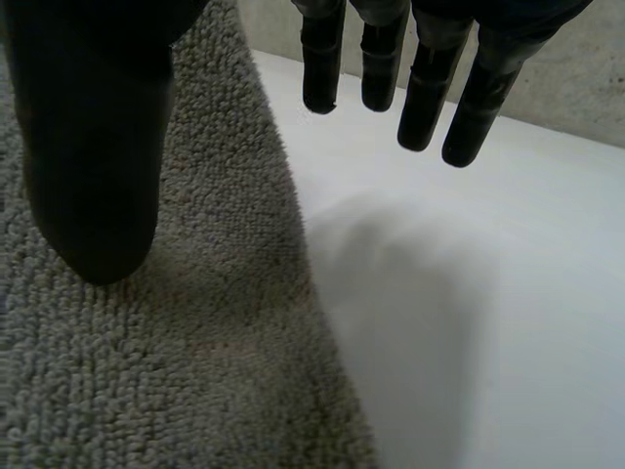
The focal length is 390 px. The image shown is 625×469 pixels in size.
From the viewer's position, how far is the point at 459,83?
1.940 ft

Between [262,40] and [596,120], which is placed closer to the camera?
[596,120]

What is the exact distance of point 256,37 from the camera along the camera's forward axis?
0.791 meters

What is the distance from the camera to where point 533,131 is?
51.9 cm

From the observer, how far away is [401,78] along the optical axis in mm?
638

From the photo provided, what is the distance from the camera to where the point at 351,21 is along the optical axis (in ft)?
2.162

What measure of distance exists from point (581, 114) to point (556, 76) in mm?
62

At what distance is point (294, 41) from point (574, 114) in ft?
1.625

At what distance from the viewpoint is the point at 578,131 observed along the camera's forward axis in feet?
1.716

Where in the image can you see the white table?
(508,322)

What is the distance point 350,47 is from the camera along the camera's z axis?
677 mm

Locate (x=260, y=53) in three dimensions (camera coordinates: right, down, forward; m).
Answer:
(-0.099, -0.363, 0.781)

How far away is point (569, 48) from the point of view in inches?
19.56

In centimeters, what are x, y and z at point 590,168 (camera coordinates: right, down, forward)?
(31.5, -7.0, 42.6)

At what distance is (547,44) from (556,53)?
17mm

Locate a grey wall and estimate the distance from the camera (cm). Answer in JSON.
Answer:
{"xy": [596, 89], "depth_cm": 49.7}

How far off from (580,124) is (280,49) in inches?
21.20

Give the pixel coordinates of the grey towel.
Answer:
[147, 371]
